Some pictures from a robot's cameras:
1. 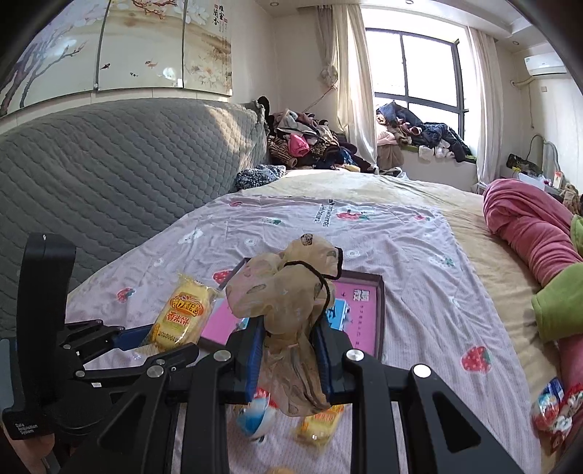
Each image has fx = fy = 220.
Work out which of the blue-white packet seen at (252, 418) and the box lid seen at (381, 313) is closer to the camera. the blue-white packet
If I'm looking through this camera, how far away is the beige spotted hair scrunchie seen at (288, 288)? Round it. roughly 0.1 metres
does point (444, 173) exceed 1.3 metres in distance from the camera yes
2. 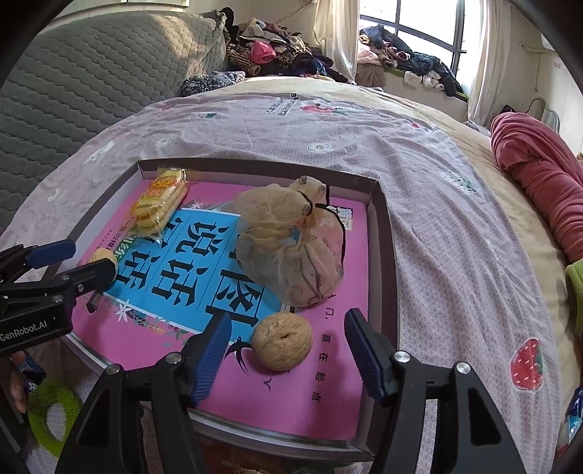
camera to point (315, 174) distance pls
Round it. roughly 0.2 metres
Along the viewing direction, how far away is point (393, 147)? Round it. roughly 0.3 metres
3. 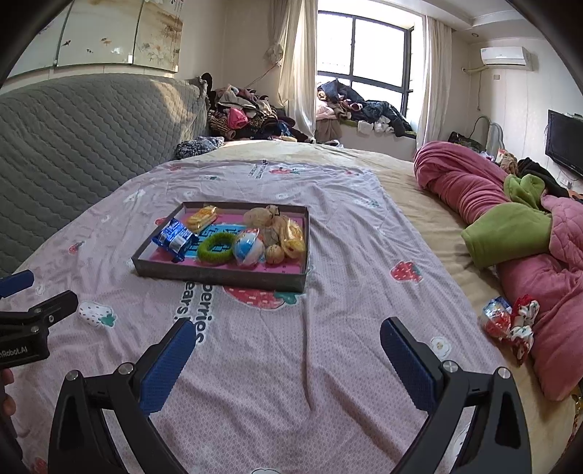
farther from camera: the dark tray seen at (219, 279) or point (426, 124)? point (426, 124)
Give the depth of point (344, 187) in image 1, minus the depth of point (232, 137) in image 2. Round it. 0.8 metres
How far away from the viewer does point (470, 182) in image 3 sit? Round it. roughly 0.5 metres
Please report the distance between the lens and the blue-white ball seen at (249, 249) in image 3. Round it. roughly 0.3 metres
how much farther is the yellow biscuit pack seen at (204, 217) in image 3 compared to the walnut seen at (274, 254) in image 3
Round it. roughly 0.1 metres
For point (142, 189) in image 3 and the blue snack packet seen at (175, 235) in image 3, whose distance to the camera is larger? point (142, 189) in image 3
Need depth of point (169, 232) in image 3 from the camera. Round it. roughly 0.4 metres
